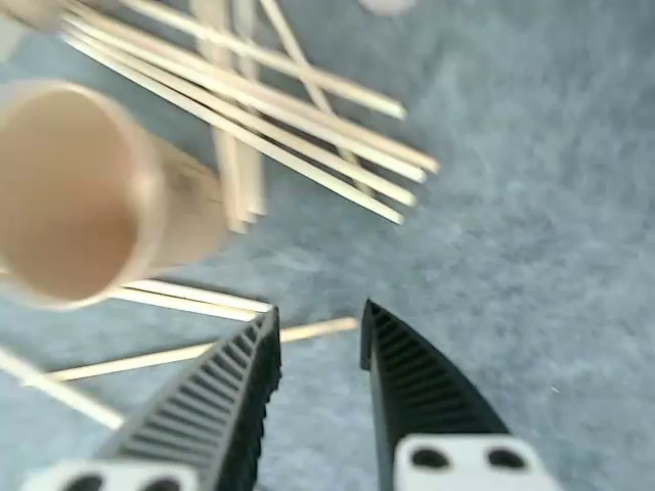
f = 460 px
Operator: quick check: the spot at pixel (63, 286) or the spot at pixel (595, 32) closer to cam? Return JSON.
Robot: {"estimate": "spot at pixel (63, 286)"}
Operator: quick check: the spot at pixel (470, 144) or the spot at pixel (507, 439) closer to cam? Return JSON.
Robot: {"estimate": "spot at pixel (507, 439)"}
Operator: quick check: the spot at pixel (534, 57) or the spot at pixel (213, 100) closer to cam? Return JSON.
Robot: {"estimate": "spot at pixel (534, 57)"}
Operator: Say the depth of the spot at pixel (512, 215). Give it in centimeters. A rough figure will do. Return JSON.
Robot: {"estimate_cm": 20}
